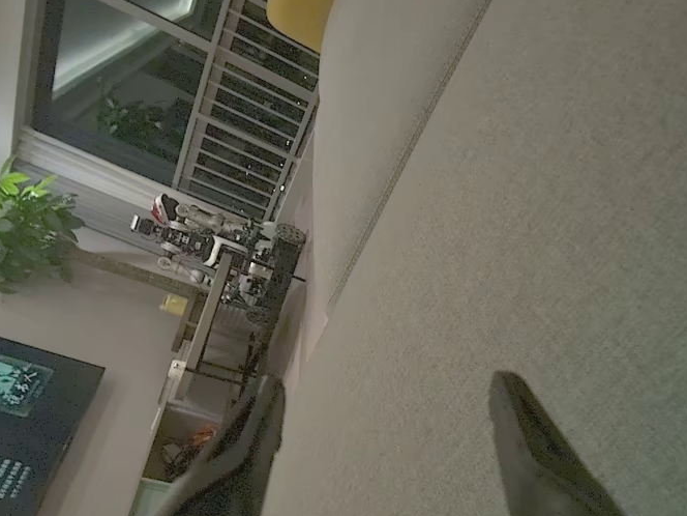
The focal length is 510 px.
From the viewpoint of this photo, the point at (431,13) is 0.70 m away.
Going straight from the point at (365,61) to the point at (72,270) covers 3.53 m.
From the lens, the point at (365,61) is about 1.00 m away.
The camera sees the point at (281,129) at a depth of 4.32 m.
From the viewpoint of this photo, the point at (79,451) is 2.70 m away.
